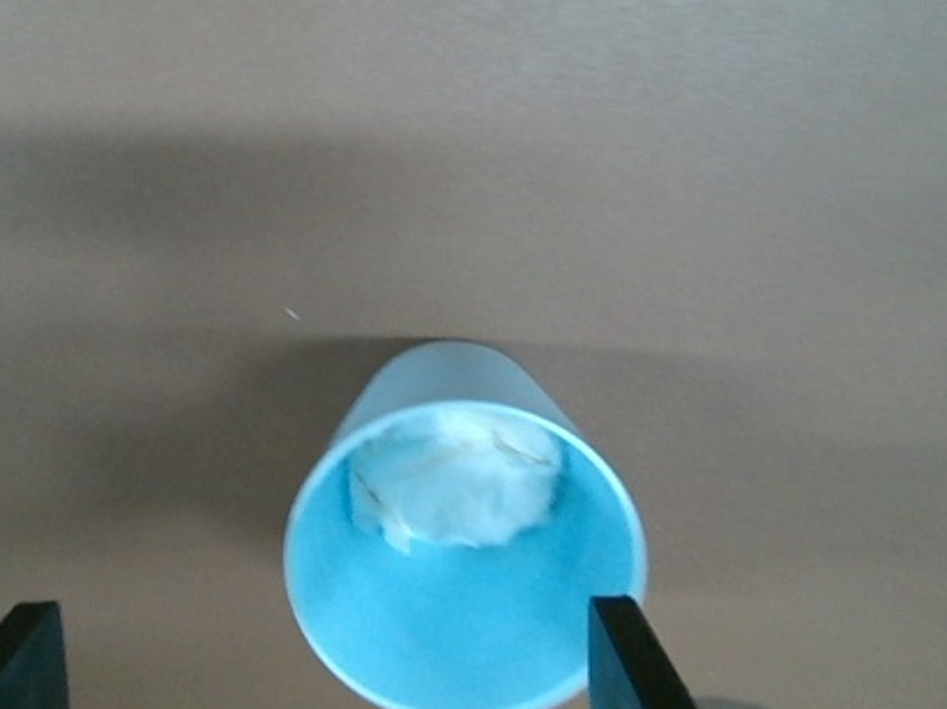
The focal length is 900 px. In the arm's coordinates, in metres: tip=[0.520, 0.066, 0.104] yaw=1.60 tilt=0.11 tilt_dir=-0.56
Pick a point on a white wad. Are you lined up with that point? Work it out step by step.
White wad: at (455, 479)
Going straight down, the gripper lands at: (364, 440)
Offset right in the image ≈ 0.025 m
Offset up in the image ≈ -0.010 m
Image right, in the arm's axes = (cos(yaw), sin(yaw)) = (cos(1.60), sin(1.60)) = (-0.029, 1.000)
Image up, in the arm's axes = (-sin(yaw), cos(yaw)) = (-1.000, -0.029)
Move = offset right * image right + offset up * image up = 0.025 * (-0.029, 1.000) + (-0.010) * (-1.000, -0.029) = (0.009, 0.025) m
Target = tip + move = (0.520, 0.066) + (0.009, 0.025) = (0.529, 0.091) m
Length of the move = sqrt(0.009^2 + 0.025^2) = 0.027 m
Lined up (within 0.02 m)? 0.027 >= 0.02, so no
